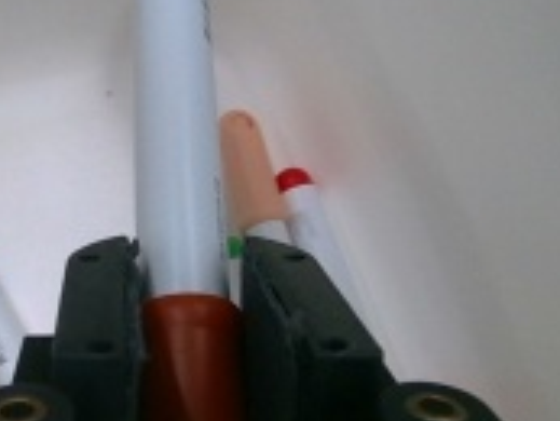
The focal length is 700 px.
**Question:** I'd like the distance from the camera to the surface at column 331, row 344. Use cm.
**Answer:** About 8.0 cm.

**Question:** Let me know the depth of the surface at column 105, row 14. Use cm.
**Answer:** About 24.8 cm.

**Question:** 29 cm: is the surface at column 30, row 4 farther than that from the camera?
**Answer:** Nope.

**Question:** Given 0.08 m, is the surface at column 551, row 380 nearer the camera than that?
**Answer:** Nope.

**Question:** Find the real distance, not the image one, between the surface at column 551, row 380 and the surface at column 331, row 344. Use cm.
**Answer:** About 13.4 cm.

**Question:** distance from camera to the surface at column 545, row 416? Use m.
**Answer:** About 0.201 m.

